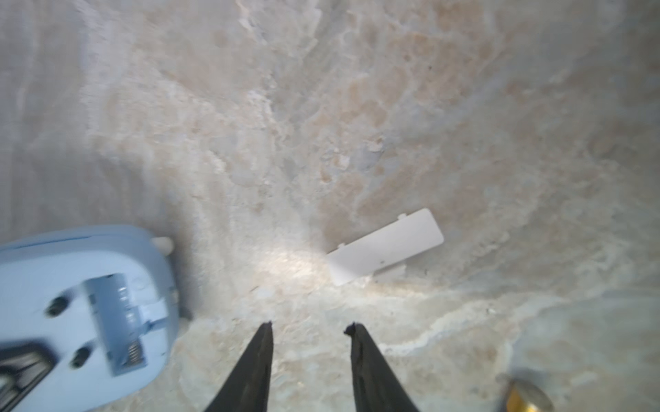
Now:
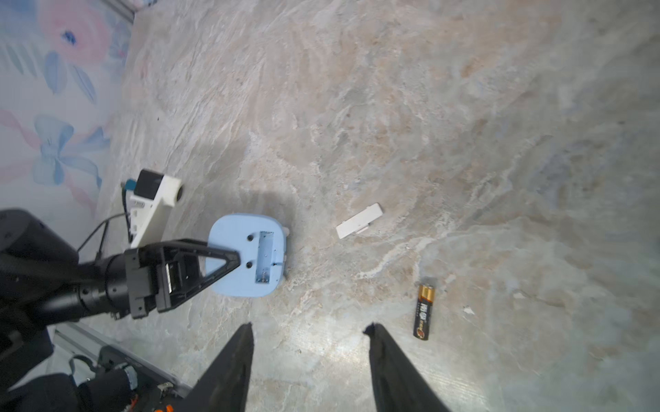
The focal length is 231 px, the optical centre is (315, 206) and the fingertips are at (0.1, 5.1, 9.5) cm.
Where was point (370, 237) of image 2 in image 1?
[404, 282]
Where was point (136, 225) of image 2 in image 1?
out of view
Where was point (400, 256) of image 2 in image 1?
[472, 326]
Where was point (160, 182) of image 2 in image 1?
out of view
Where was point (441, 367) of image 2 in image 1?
out of view
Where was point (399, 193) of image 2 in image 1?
[491, 185]
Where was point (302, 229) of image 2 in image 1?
[250, 252]
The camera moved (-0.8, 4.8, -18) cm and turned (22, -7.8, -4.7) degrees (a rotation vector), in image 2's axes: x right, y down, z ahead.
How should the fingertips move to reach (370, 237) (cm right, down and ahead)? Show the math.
In image 1: (404, 282)
Lens distortion: small
With the camera's turn undone = (404, 282) rotated by (-22, 7.8, 4.7) degrees = (459, 425)
Parallax in y = 425 - 237 = 188 px
Pixels from centre = 425 - 206 = 219 px
Depth = (focal length * move down - pixels from centre * move ahead) / parallax = (231 * 4.8 - 219 * (-18)) / 188 = (1108.8 - (-3942)) / 188 = 5050.8 / 188 = 26.9 cm
Right of the camera: about 6.4 cm
Down from the camera: about 3.4 cm
From the fingertips = (right, down, depth) - fingertips = (6.4, 3.4, 26.9) - (0.1, 5.1, 9.5) = (6.3, -1.7, 17.4) cm
If I closed now, would that point be between the fingertips? no
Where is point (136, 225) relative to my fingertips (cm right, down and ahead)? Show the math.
In image 1: out of view, so can't triangulate
Depth: about 26.3 cm
Right of the camera: about -20.4 cm
Down from the camera: about 2.0 cm
From the fingertips = (right, down, depth) - fingertips = (-20.4, 2.0, 26.3) - (0.1, 5.1, 9.5) = (-20.5, -3.1, 16.8) cm
If I closed now, would that point be between the fingertips? no
